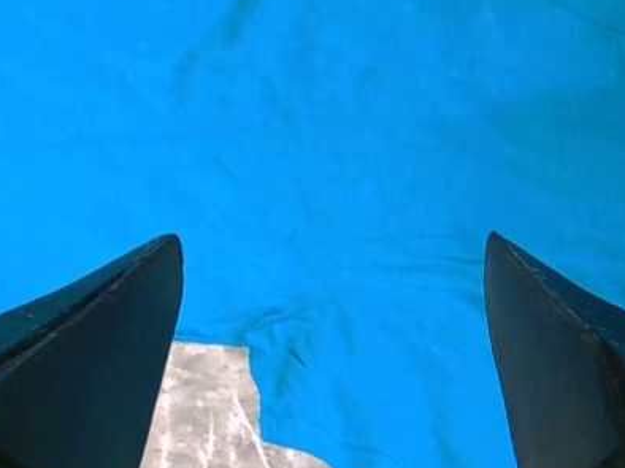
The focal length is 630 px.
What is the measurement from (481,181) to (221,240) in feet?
0.43

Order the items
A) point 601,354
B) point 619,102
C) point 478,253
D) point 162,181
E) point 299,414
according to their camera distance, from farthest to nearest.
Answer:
point 299,414 → point 162,181 → point 478,253 → point 619,102 → point 601,354

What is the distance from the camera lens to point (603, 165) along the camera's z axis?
23.1 cm

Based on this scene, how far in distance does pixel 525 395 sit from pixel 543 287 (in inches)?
0.84

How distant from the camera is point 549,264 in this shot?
255mm

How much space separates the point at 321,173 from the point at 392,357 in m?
0.10

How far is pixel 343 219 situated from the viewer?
28.3 centimetres

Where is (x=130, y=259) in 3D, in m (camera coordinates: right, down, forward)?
(-0.037, 0.005, 0.130)

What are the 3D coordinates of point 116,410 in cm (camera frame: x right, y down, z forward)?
(-3.4, 3.1, 11.5)

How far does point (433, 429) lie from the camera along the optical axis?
313mm

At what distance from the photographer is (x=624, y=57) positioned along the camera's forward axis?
0.21 meters

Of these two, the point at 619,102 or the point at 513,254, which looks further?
the point at 619,102

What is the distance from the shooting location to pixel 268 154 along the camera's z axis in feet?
0.93

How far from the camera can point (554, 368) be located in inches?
3.80

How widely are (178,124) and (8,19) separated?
0.334 ft

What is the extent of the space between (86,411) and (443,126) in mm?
184

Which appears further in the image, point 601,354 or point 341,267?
point 341,267

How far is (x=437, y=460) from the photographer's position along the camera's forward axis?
32.0cm

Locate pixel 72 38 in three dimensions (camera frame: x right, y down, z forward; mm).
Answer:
(-114, -93, 296)

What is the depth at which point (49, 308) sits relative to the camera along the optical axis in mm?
103

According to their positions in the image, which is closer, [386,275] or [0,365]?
[0,365]

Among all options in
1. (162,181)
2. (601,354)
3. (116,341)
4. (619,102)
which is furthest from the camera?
(162,181)
